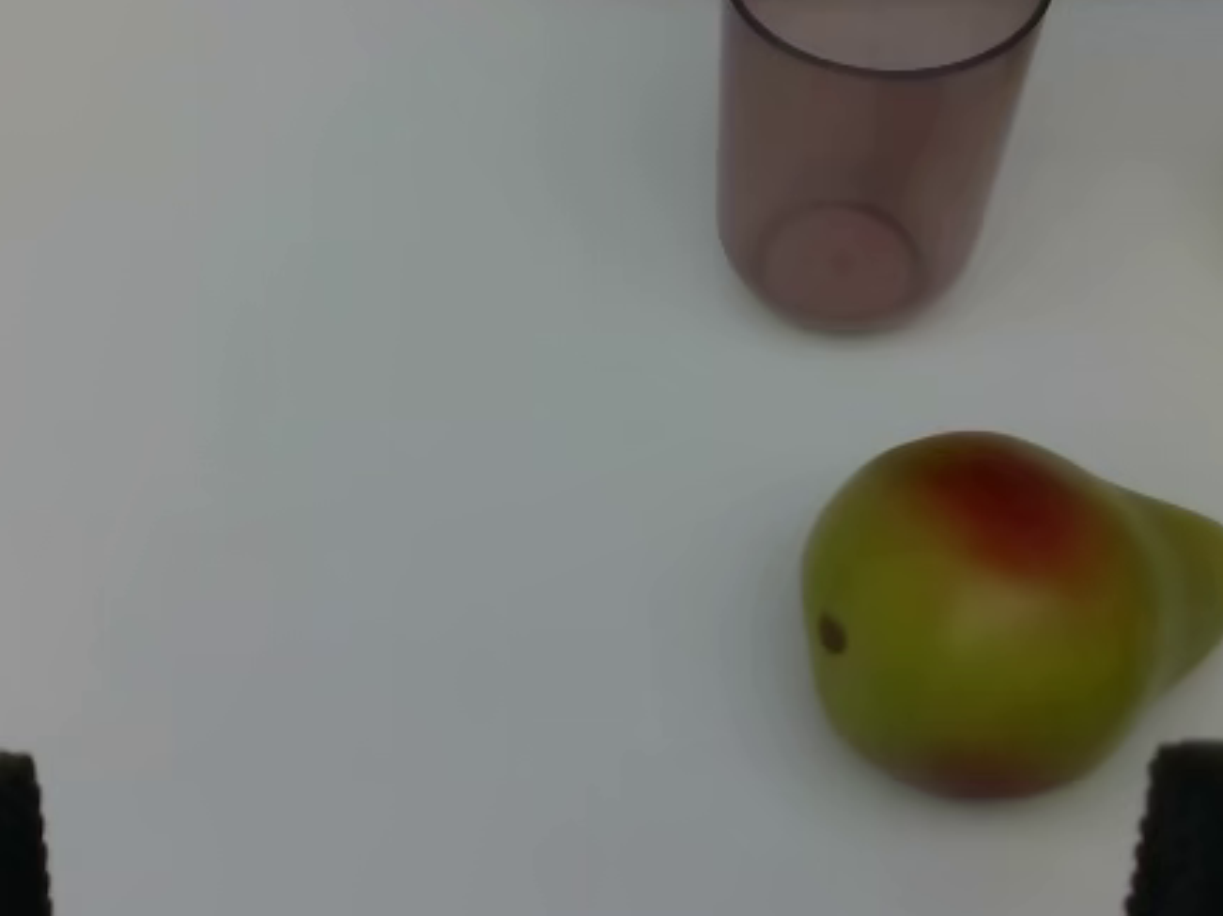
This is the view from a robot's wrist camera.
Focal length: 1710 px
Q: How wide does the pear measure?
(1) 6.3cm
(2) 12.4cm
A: 1
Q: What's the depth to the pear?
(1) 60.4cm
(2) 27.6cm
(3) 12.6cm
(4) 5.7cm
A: 2
